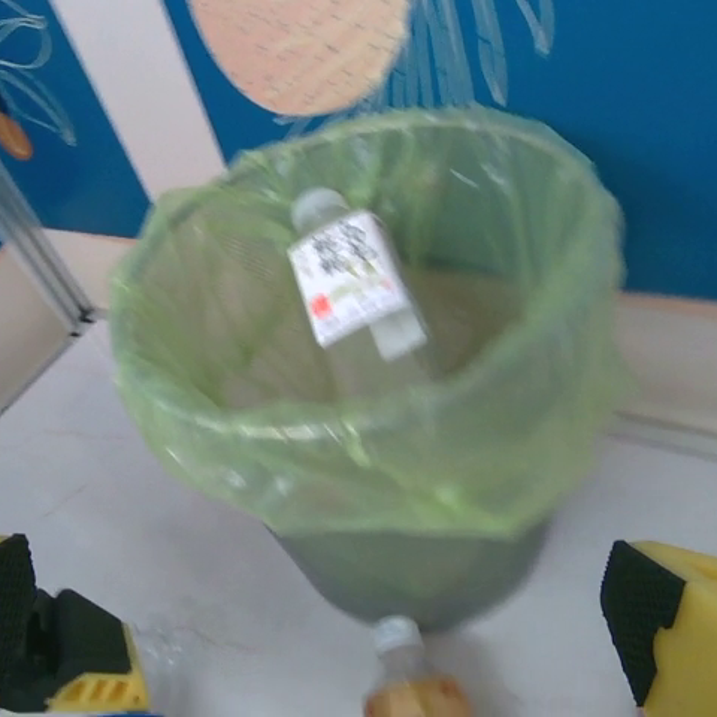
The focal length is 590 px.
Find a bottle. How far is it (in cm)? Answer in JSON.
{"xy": [369, 329], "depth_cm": 34.2}
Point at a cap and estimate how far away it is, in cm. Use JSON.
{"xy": [396, 631], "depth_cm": 38.9}
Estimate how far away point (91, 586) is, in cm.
52.8
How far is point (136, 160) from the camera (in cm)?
59.8
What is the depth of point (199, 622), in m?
0.48
